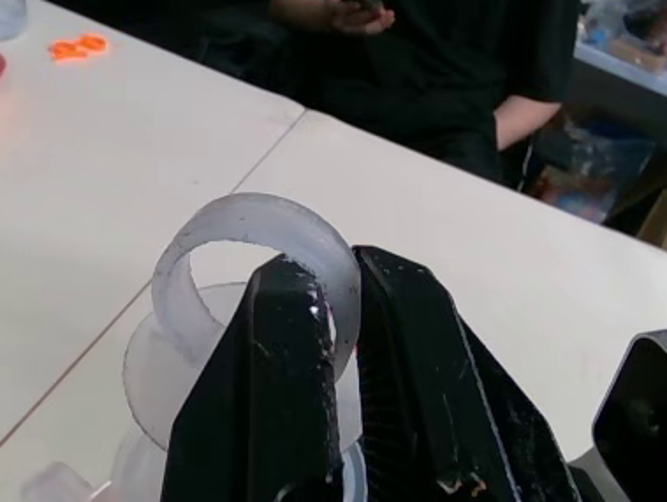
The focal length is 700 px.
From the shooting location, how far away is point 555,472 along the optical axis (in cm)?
6.8

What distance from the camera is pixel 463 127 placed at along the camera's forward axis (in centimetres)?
112.1

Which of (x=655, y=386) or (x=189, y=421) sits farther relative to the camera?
(x=655, y=386)

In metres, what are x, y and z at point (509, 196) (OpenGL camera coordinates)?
(0.176, 0.056, -0.727)

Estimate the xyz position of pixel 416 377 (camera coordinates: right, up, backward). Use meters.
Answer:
(0.008, -0.013, -0.071)

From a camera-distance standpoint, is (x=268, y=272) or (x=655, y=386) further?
(x=655, y=386)

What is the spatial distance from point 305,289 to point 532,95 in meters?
1.204

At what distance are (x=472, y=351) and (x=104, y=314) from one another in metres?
0.364

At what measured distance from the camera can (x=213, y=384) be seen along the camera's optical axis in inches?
2.84

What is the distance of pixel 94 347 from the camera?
38.5cm

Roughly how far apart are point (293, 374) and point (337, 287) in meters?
0.023

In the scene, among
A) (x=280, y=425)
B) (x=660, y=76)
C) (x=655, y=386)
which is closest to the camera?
(x=280, y=425)

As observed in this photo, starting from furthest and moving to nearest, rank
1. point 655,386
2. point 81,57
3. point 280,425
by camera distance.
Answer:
point 81,57, point 655,386, point 280,425

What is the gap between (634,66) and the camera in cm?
148.9

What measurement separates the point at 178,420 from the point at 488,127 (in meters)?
1.117

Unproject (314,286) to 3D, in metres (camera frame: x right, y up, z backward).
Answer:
(-0.003, -0.004, -0.082)

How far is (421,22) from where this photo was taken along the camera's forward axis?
3.913ft

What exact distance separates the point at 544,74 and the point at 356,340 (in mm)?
1192

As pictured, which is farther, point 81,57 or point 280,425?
point 81,57

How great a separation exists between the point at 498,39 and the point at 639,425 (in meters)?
1.115

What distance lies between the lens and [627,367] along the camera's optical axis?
173mm

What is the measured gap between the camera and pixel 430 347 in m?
0.076

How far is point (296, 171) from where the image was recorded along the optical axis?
0.626 meters
